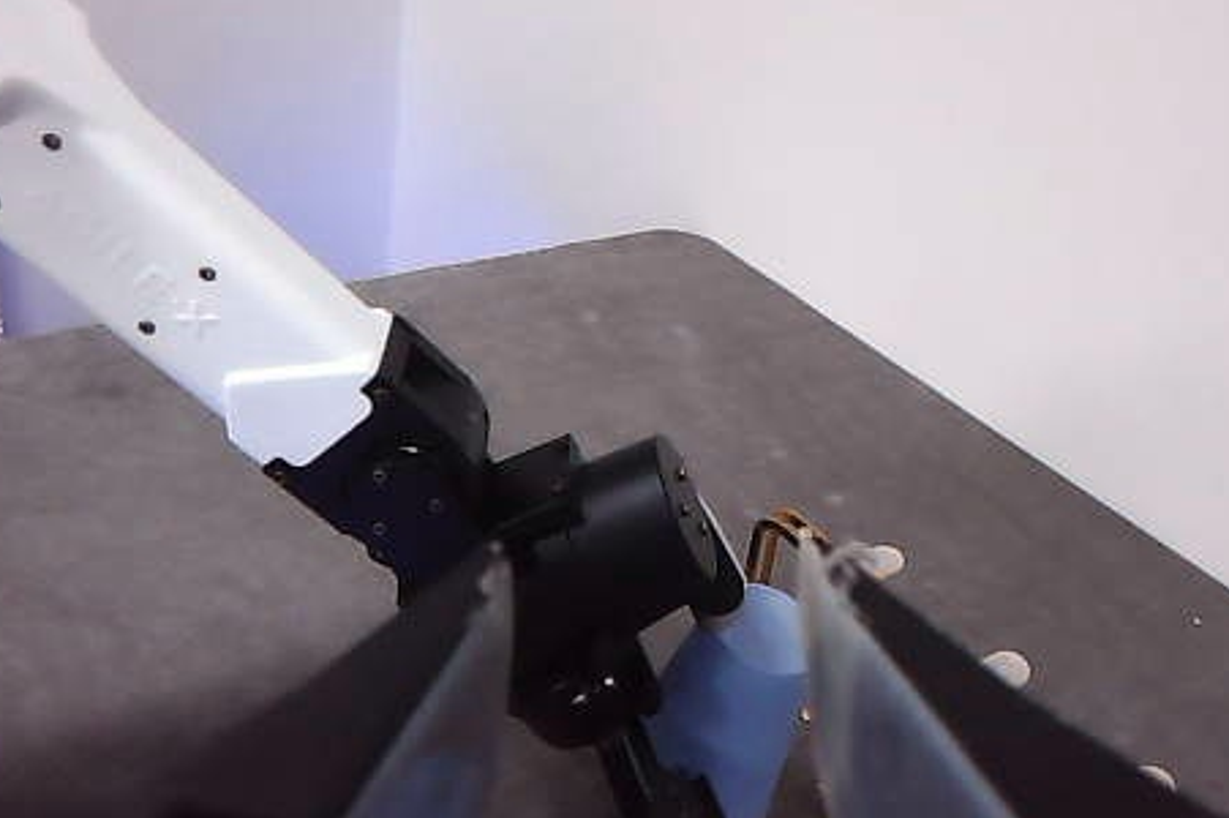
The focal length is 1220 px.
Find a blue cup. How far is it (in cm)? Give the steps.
Location: (739, 672)
Endpoints: (664, 690), (793, 733)
Size in pixels = √((793 - 664)² + (733 - 690)²) = 136 px
True size ≈ 5.7 cm
Distance = focal length · true size / size in pixels = 1220 · 5.7 / 136 = 51.1 cm
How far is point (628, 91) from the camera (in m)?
1.242
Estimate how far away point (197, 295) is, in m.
0.388
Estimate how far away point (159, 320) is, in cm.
39.0
